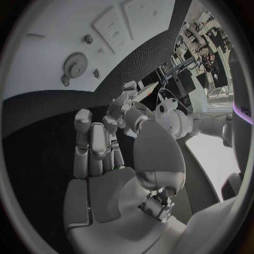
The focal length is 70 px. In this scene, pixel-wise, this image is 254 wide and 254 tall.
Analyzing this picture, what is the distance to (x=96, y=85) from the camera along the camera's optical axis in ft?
0.897

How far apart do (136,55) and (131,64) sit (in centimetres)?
5.1

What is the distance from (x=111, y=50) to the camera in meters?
0.161

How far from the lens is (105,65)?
0.679 feet

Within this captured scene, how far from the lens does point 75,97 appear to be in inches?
9.42

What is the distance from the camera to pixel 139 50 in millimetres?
229

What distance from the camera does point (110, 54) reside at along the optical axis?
175 mm

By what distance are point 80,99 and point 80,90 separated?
0.063 metres

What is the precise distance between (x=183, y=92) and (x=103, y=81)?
113.8cm

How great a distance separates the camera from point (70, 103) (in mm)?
247

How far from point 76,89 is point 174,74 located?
1.171 m

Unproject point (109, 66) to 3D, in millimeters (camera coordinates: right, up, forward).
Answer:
(-57, 178, 226)

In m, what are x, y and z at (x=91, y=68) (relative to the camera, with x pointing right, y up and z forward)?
(-0.102, 0.144, 0.180)

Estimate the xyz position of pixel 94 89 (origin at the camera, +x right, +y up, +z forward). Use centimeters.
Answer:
(-13.7, 13.8, 29.7)

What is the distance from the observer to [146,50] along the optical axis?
24.5 cm

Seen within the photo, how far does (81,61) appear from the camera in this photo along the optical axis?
0.391ft
